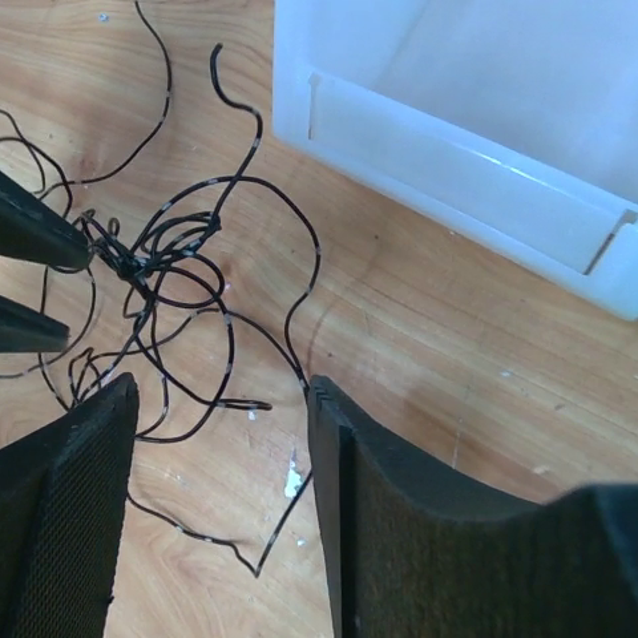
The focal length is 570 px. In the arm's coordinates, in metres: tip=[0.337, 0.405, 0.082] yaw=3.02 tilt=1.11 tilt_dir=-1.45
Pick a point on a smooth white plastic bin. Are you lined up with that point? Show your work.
Smooth white plastic bin: pixel (570, 122)
Going straight down, the gripper lands at: (308, 400)
Gap right in the picture ≈ 0.090 m
Gap up in the picture ≈ 0.085 m
Picture right, in the arm's axes = (cos(yaw), sin(yaw)) = (cos(3.02), sin(3.02)) = (-0.993, 0.121)
Picture up, in the arm's axes = (-sin(yaw), cos(yaw)) = (-0.121, -0.993)
Move = gap right × picture right + gap up × picture up = 0.090 × (-0.993, 0.121) + 0.085 × (-0.121, -0.993) = (-0.100, -0.074) m
Target = tip + move = (0.337, 0.405) + (-0.100, -0.074) = (0.237, 0.331) m
Length of the move = √((-0.100)² + (-0.074)²) = 0.124 m
Lined up (within 0.02 m)? 0.124 ≥ 0.02, so no
